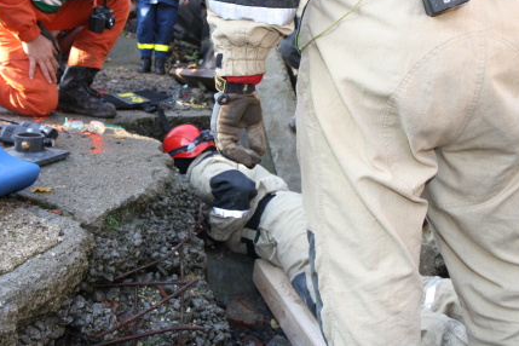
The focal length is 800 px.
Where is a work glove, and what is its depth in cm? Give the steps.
Pixel: (237, 119)
Endpoints: (223, 78), (248, 167)
Size in the image = sqrt((248 - 223)^2 + (167 - 78)^2) = 92 px
Physical size: about 22.2 cm
Distance = focal length * physical size / size in the image = 800 * 22.2 / 92 = 193.0 cm
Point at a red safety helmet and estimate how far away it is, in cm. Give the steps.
Pixel: (186, 142)
Endpoints: (162, 145), (213, 137)
Size in the image = sqrt((213 - 162)^2 + (145 - 137)^2) = 52 px
Physical size: about 19.4 cm
Distance = focal length * physical size / size in the image = 800 * 19.4 / 52 = 298.5 cm
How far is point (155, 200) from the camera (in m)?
2.321
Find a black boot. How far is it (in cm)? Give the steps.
Pixel: (82, 93)
Endpoints: (64, 73), (104, 117)
Size in the image = sqrt((104 - 64)^2 + (117 - 73)^2) = 59 px
Physical size: about 24.2 cm
Distance = focal length * physical size / size in the image = 800 * 24.2 / 59 = 328.1 cm
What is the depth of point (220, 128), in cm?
189.9
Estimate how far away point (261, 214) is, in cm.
267.1
